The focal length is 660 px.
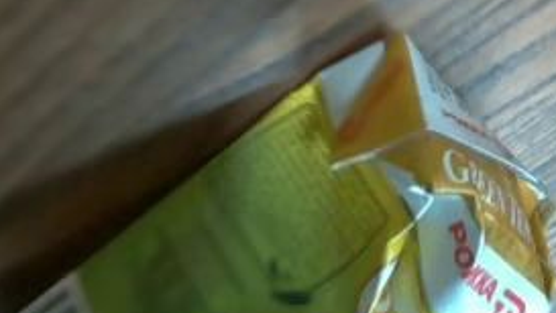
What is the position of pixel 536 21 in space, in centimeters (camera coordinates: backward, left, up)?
(-14.7, -6.0, 3.1)

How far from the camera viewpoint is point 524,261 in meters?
0.12

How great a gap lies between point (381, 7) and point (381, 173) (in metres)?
0.04

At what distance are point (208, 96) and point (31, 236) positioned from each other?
0.05 m

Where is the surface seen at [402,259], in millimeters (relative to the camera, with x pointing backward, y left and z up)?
(-120, -23, -19)

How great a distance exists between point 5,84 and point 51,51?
0.040 ft

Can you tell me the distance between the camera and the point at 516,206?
4.88 inches

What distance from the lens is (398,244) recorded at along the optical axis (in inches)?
4.69

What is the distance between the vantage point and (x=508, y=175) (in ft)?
0.41

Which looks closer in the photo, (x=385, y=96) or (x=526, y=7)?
(x=385, y=96)

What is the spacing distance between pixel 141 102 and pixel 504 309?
86 millimetres

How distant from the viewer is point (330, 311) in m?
0.12

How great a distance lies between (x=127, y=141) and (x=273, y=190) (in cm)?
3.7

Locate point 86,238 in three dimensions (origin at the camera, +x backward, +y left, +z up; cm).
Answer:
(-16.1, 4.5, -1.9)

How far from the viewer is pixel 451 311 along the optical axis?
0.12 m

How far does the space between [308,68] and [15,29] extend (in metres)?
0.06

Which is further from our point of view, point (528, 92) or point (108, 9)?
point (528, 92)

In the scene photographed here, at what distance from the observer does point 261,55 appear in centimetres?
14.3

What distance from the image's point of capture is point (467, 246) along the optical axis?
116 millimetres

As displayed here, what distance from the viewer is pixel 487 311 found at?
0.12m

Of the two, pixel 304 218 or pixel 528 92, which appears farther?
pixel 528 92
